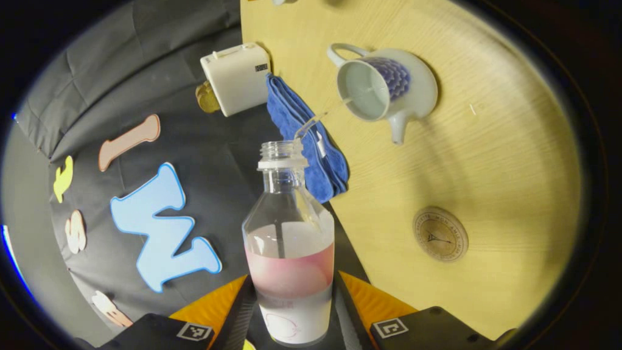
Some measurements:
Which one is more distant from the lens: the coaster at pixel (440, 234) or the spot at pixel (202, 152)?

That's the spot at pixel (202, 152).

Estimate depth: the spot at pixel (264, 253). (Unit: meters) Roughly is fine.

The camera is 0.10 m from the spot at pixel (264, 253).

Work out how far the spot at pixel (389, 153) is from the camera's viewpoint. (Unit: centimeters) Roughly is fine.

Maybe 28 cm.

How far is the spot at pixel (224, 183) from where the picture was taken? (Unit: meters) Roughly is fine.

Approximately 0.45 m.

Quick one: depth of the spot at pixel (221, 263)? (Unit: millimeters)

Depth: 400 mm.

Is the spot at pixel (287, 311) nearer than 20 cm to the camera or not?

Yep

